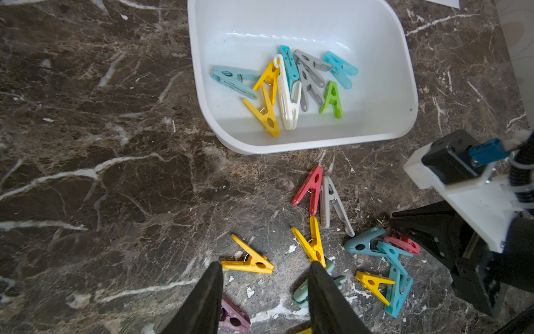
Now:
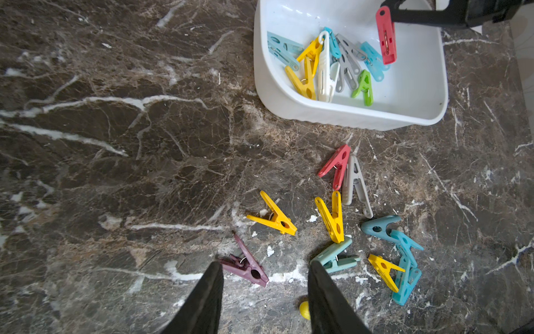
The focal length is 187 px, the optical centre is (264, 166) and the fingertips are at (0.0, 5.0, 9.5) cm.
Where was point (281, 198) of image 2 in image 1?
[256, 235]
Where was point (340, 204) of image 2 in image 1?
[318, 230]
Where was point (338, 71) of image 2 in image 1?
[301, 91]
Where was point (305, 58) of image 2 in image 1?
[262, 85]
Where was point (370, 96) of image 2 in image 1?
[340, 108]
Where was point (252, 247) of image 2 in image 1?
[230, 293]
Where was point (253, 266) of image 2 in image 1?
[231, 314]
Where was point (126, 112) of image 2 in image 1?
[79, 185]
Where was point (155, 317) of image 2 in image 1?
out of view
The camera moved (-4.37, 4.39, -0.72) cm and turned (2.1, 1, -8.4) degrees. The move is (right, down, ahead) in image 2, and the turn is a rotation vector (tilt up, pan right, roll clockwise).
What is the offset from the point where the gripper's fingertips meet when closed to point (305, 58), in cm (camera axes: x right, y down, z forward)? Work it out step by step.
In image 1: (262, 85)
Lens distortion: small
Without the rotation = (262, 85) rotated by (-2.1, -1, 8.4) degrees = (270, 93)
Shift in x = 270 − 305 = -35 px
Pixels from centre = 270 − 264 = 6 px
Depth = (focal length × move right − pixels from centre × move ahead) / shift = (187 × (-4.37) − 6 × (-0.72)) / (-35) = (-817.19 − (-4.32)) / (-35) = -812.87 / (-35) = 23.2 cm
Right of the camera ≈ 5.1 cm
Down from the camera ≈ -12.6 cm
Offset = (right, down, depth) − fingertips = (5.1, -12.6, 23.2) − (0.0, 5.0, 9.5) = (5.1, -17.6, 13.7) cm
If I closed now, would that point be between the fingertips? no
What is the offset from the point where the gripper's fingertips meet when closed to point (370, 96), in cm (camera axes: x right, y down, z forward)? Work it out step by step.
In image 1: (340, 108)
Lens distortion: small
Without the rotation = (340, 108) rotated by (-2.1, -1, 8.4) degrees = (343, 127)
Shift in y = 127 − 96 = 31 px
Pixels from centre = 127 − 166 = -39 px
Depth = (focal length × move down − pixels from centre × move ahead) / shift = (187 × 4.39 − (-39) × (-0.72)) / 31 = (820.93 − 28.08) / 31 = 792.85 / 31 = 25.6 cm
Right of the camera ≈ 14.6 cm
Down from the camera ≈ -9.1 cm
Offset = (right, down, depth) − fingertips = (14.6, -9.1, 25.6) − (0.0, 5.0, 9.5) = (14.6, -14.1, 16.1) cm
If I closed now, would that point be between the fingertips? no
